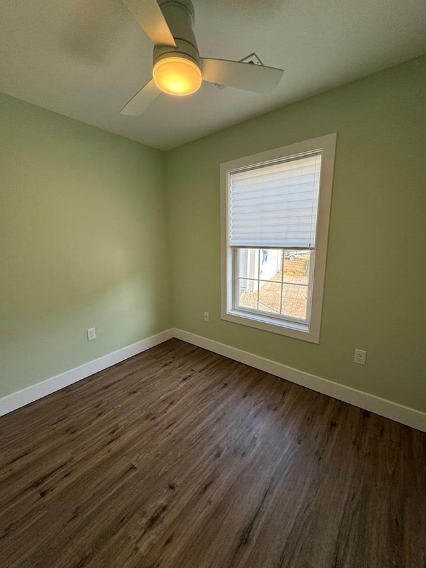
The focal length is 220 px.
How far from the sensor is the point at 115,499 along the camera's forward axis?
123 cm

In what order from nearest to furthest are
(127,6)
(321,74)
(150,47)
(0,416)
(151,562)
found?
(127,6) → (151,562) → (150,47) → (321,74) → (0,416)

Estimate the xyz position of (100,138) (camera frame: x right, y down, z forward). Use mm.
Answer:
(-1115, -1441, 2221)

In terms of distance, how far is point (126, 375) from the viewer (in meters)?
2.36

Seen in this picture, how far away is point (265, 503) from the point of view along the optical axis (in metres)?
1.20

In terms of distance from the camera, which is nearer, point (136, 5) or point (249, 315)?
point (136, 5)

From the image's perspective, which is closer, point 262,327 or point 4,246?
point 4,246

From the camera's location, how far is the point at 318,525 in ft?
3.63

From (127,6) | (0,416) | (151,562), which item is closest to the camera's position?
(127,6)

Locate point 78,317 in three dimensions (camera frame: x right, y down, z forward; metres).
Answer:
(-1.34, 0.34, 2.25)

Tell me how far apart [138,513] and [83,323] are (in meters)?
1.66

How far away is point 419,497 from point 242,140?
9.32ft

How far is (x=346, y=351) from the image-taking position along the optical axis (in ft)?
6.13

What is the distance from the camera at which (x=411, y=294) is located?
157 centimetres

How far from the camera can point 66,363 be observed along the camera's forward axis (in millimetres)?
2186

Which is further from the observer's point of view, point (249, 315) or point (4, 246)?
point (249, 315)

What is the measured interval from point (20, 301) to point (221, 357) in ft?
6.62

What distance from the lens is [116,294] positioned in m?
2.54

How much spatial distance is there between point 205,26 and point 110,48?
1.82 feet

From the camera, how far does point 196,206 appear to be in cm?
266

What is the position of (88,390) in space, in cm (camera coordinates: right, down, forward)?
(-119, 101, 214)

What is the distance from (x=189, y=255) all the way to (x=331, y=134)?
1.84 m

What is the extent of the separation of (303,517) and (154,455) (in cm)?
91
